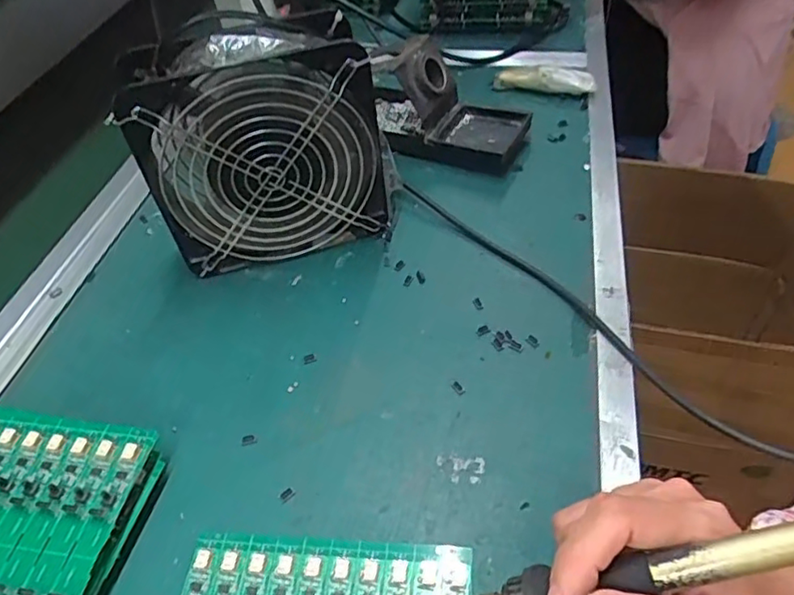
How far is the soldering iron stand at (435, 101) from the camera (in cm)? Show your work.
Opposite edges: (373, 57), (514, 162)
True span ≈ 14.6 cm
Span in pixels = √((514 - 373)² + (162 - 57)²) = 176 px
Focal length ≈ 590 px
Depth = focal length · true span / span in pixels = 590 · 14.6 / 176 = 48.9 cm
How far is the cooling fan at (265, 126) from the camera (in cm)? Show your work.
Opposite edges: (107, 120), (377, 122)
True span ≈ 18.2 cm
Span in pixels = √((377 - 107)² + (122 - 120)²) = 270 px
Depth = focal length · true span / span in pixels = 590 · 18.2 / 270 = 39.8 cm
